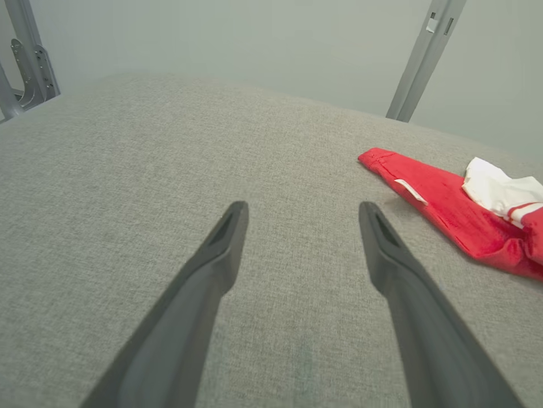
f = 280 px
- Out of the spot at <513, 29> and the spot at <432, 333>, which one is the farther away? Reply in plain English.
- Farther: the spot at <513, 29>
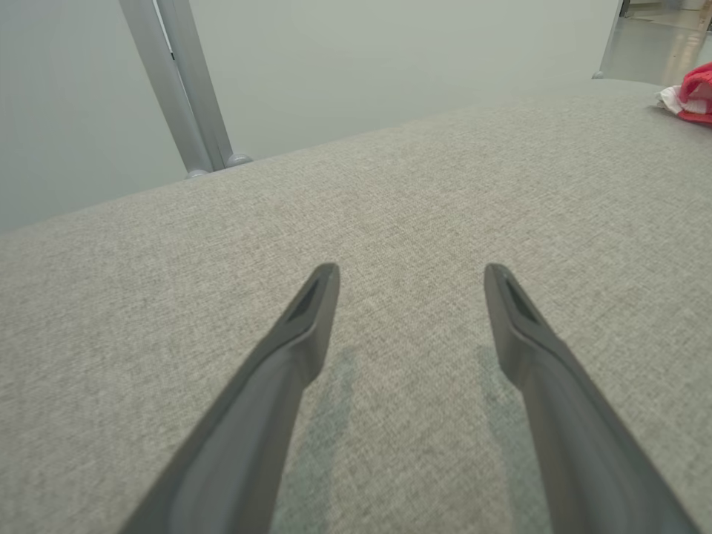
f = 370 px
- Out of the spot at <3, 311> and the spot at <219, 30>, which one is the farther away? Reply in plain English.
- Farther: the spot at <219, 30>
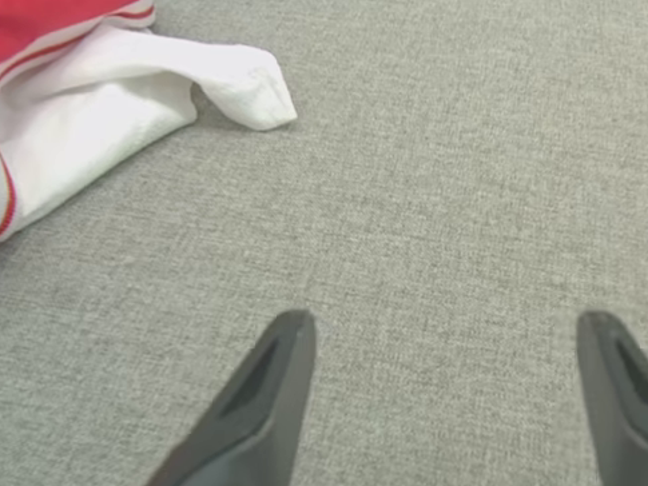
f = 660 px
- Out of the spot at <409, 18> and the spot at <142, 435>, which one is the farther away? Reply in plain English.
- Farther: the spot at <409, 18>
